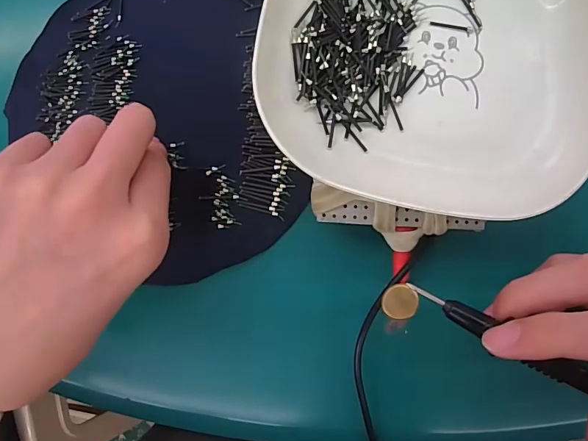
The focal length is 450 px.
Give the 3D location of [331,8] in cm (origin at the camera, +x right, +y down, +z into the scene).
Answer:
(1.7, -9.3, 18.4)

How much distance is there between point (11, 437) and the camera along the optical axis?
1.644 feet

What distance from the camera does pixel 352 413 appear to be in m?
0.23

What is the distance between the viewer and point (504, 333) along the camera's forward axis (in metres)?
0.14

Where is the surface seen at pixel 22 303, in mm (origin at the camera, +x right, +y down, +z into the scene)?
(-98, 33, 142)

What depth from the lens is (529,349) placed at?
12.6cm

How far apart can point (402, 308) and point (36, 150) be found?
158 mm

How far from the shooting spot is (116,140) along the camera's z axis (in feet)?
0.54

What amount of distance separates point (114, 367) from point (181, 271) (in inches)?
2.99

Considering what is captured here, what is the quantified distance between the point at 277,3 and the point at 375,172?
0.08m

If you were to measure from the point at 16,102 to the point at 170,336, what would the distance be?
0.577 feet

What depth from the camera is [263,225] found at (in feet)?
0.75

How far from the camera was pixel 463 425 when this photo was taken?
8.54 inches

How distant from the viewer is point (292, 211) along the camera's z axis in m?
0.23

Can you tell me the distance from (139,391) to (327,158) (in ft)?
0.56

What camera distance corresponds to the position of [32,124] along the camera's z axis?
9.55 inches

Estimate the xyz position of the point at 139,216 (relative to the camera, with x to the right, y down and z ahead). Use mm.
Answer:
(-56, -1, 158)
